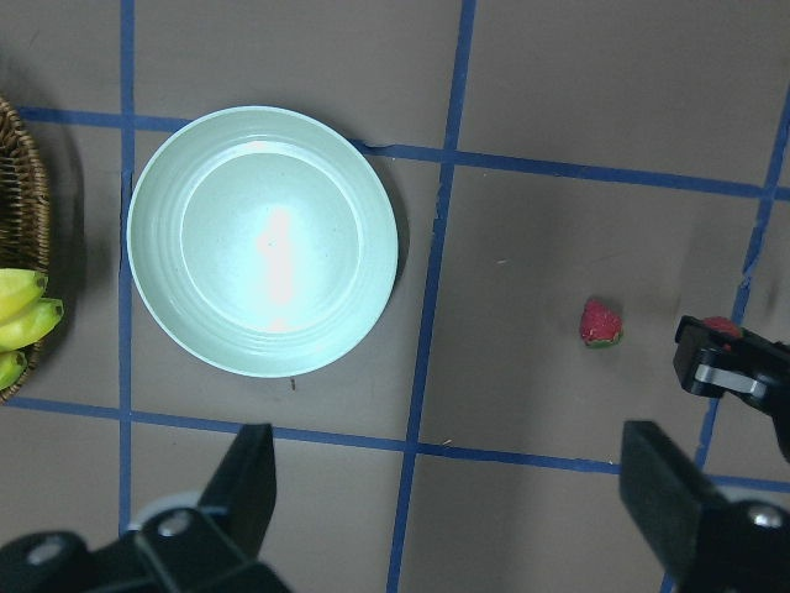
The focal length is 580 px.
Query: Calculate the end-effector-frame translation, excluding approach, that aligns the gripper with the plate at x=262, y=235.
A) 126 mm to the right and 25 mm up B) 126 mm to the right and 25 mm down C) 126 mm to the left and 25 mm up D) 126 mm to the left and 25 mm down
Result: C
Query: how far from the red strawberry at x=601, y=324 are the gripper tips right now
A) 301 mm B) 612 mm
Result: A
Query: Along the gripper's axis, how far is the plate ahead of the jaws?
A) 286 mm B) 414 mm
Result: A
